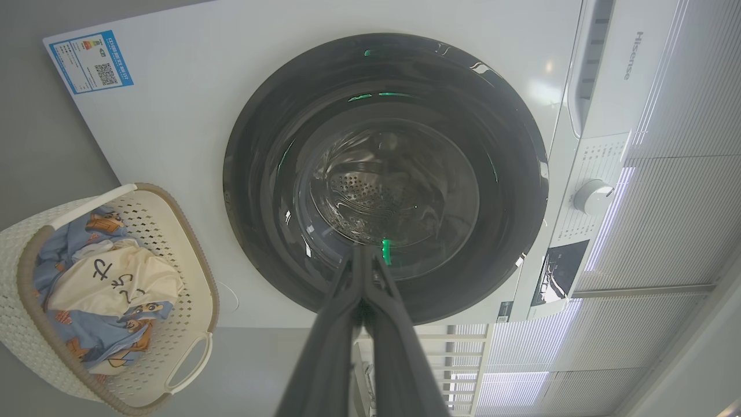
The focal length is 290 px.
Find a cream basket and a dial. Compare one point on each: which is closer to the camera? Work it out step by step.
Cream basket: pixel (185, 324), depth: about 50.7 cm
Dial: pixel (590, 196), depth: about 42.6 cm
Comparison: 42.6 < 50.7
Answer: dial
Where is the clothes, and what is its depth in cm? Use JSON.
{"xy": [110, 290], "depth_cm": 39.1}
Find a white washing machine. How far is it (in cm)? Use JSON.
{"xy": [190, 87], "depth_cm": 37.4}
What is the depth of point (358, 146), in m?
0.456
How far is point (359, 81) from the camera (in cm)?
34.6
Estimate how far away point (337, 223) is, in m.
0.542
